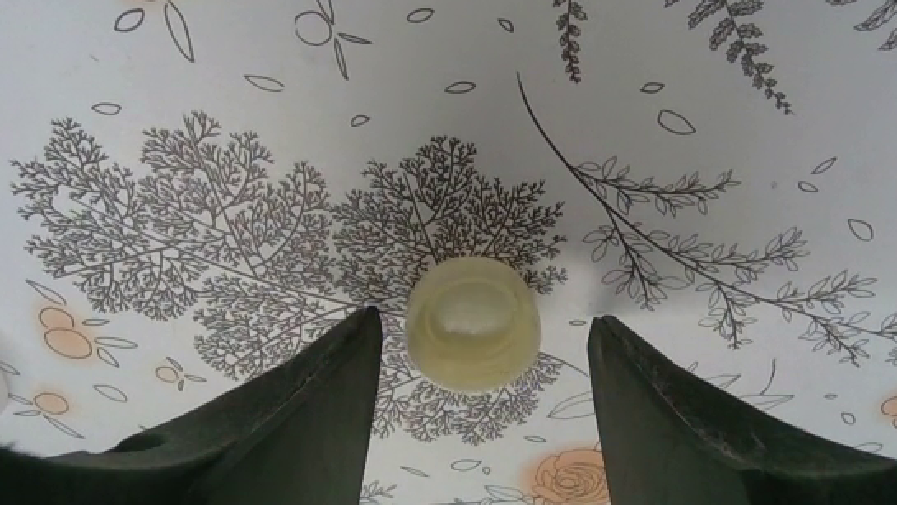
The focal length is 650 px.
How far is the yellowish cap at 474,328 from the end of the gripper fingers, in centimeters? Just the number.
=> 1.2
